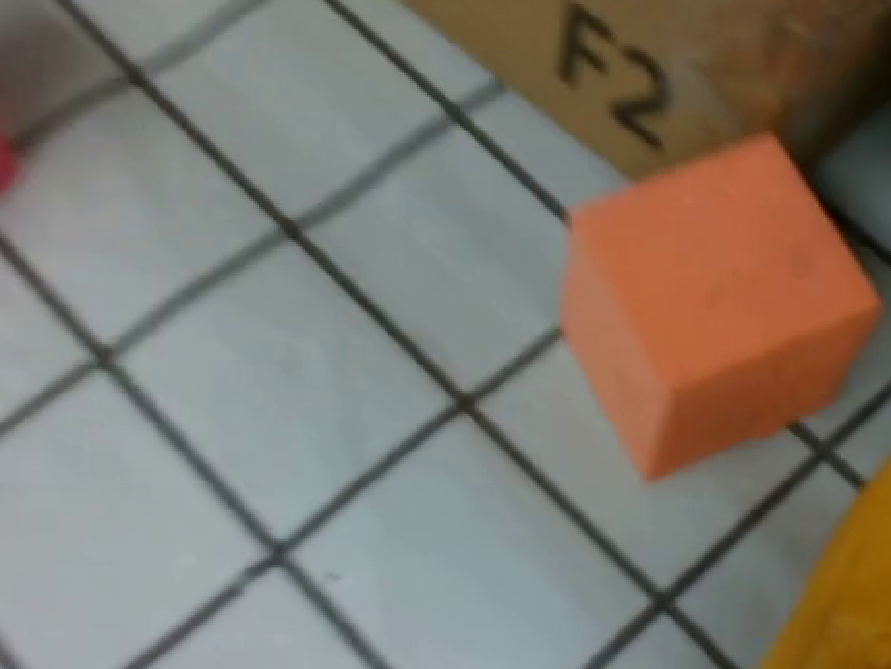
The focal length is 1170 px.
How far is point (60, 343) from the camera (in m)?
0.197
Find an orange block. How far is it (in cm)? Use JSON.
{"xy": [721, 306], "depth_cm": 16.7}
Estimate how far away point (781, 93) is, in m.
0.175
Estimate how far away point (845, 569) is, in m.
0.167
